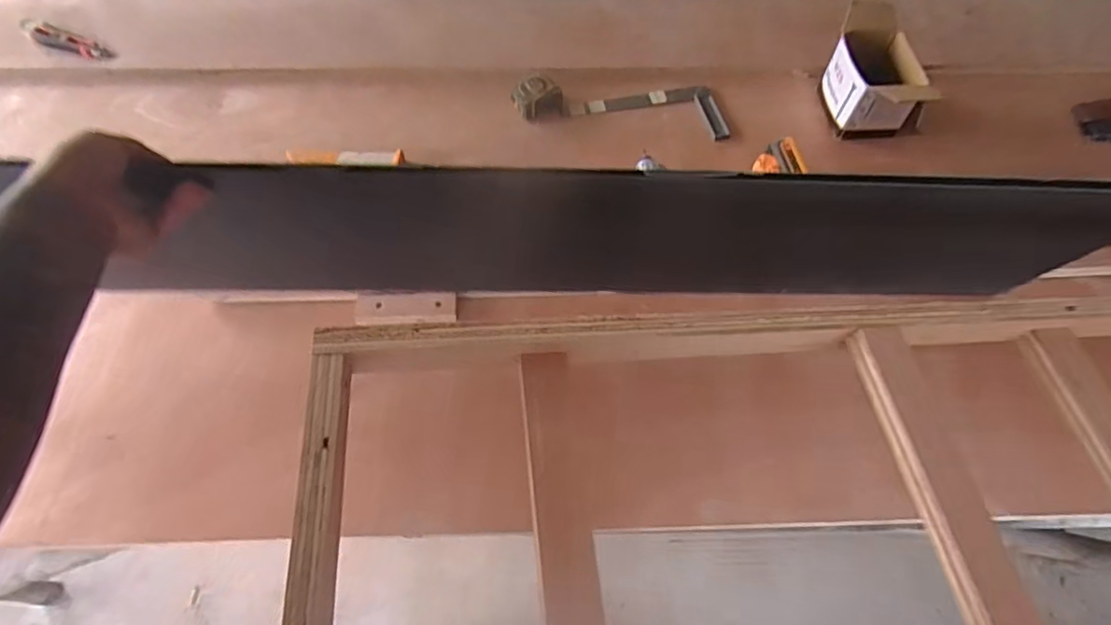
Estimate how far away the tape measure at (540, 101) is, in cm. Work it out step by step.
Opposite edges: (510, 99), (564, 99)
True size across the view ≈ 8.5 cm
Size in pixels = 564 - 510 = 54 px
Focal length ≈ 580 px
Distance from the camera = focal length · true size / size in pixels = 580 · 8.5 / 54 = 91.3 cm
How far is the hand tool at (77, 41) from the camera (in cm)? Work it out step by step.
Opposite edges: (30, 28), (114, 57)
True size across the view ≈ 14.7 cm
Size in pixels = √((114 - 30)² + (57 - 28)²) = 89 px
Distance from the camera = focal length · true size / size in pixels = 580 · 14.7 / 89 = 95.8 cm
